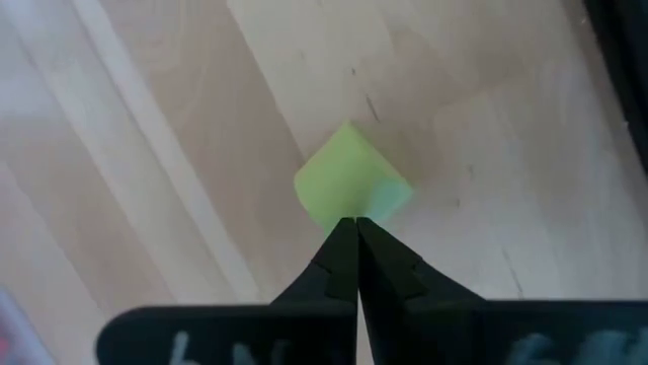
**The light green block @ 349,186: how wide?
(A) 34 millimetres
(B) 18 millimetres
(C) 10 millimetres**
(A) 34 millimetres

